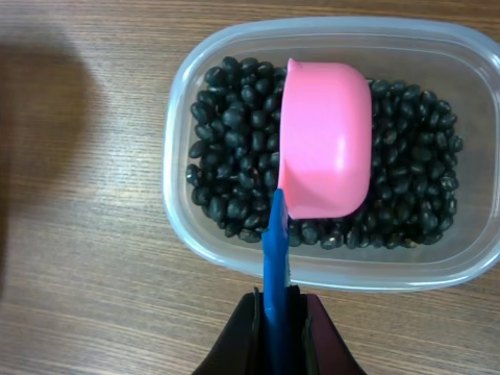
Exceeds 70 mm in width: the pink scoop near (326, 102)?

No

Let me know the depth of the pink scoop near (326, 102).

130 mm

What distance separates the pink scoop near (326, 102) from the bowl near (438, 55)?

66 mm

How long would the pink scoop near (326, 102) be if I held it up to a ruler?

63 mm

